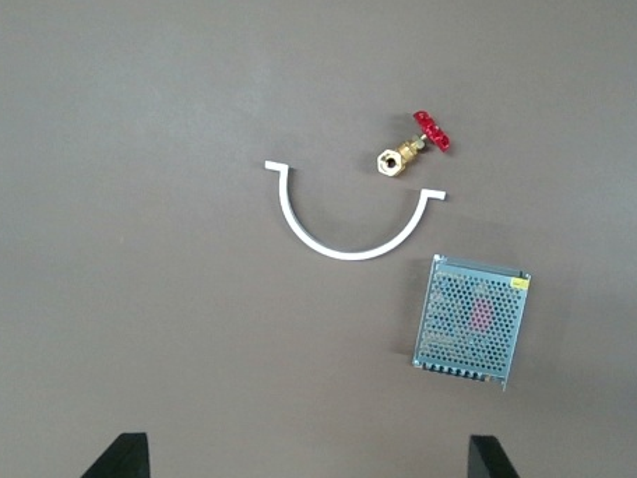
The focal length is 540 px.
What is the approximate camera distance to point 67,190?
2.129ft

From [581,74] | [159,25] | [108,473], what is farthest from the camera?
[159,25]

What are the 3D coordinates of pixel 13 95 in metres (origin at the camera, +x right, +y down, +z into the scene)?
(-0.355, -0.166, 0.648)

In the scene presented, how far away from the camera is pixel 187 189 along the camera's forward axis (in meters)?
0.63

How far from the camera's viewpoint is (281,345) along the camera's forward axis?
24.84 inches

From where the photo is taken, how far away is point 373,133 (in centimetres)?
60.1

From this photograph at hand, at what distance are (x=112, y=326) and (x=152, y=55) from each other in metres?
0.32

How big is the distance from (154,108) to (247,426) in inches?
15.25

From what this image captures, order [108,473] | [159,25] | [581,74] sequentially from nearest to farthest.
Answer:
[108,473], [581,74], [159,25]

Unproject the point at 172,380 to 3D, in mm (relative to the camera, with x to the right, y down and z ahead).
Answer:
(-175, 171, 651)

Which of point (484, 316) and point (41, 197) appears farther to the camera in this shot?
point (41, 197)

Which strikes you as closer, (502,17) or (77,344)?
(502,17)

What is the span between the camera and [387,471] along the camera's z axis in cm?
62.7

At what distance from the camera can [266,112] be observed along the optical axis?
24.17 inches

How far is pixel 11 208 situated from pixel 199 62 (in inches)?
11.24

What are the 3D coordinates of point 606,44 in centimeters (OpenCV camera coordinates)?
(30.5, -20.6, 56.4)

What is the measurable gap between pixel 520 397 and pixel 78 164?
577 mm

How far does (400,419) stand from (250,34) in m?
0.47

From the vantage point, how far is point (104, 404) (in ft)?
2.18

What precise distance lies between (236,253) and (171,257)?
0.258 feet

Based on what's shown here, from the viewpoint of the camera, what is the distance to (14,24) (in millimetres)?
641

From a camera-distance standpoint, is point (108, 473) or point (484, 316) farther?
point (484, 316)

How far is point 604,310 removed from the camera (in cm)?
58.4
